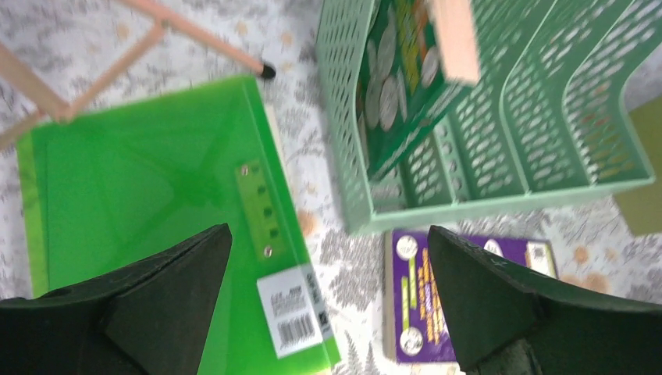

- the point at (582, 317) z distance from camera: 58 millimeters
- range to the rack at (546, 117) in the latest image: 386 millimeters
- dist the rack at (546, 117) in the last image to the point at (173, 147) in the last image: 419 millimeters
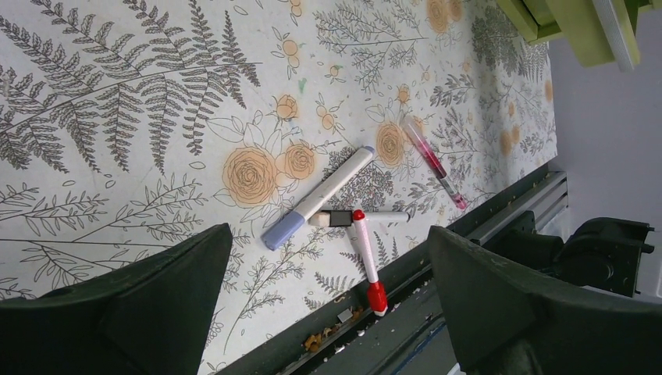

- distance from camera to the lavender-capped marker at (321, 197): 250 millimeters
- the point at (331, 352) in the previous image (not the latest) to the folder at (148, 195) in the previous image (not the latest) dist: 235 millimeters
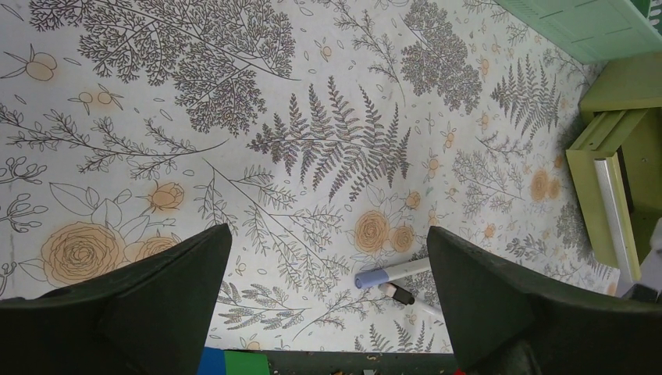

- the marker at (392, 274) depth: 317 millimeters
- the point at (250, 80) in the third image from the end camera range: 379 millimeters
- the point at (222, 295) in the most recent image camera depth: 243 millimeters
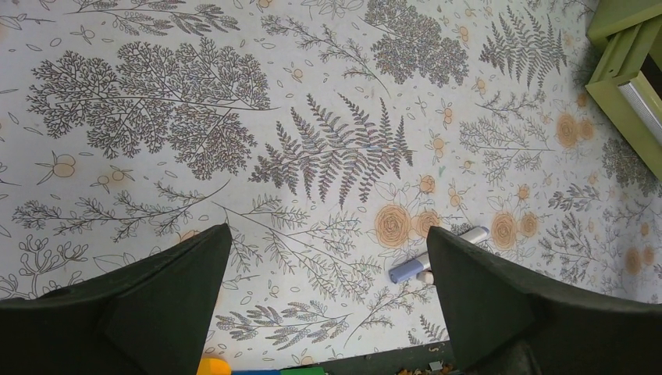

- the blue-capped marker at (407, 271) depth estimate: 304 millimeters
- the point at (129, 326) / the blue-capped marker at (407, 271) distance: 259 millimeters
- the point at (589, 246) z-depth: 431 millimeters
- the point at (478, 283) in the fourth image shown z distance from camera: 98 millimeters
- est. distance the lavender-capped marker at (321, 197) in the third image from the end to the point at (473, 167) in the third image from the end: 256 millimeters
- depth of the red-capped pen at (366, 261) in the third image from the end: 284 millimeters
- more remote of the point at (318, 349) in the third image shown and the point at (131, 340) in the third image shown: The point at (318, 349) in the third image shown
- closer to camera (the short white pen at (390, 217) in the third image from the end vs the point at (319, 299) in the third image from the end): The point at (319, 299) in the third image from the end
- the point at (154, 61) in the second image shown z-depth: 185 millimeters
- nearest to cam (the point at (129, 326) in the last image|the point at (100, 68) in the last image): The point at (129, 326) in the last image
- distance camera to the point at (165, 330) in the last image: 92 millimeters
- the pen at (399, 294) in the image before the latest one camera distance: 320 millimeters
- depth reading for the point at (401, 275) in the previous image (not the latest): 320 millimeters
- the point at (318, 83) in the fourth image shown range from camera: 290 millimeters
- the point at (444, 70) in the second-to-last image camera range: 335 millimeters
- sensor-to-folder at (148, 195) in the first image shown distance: 335 millimeters
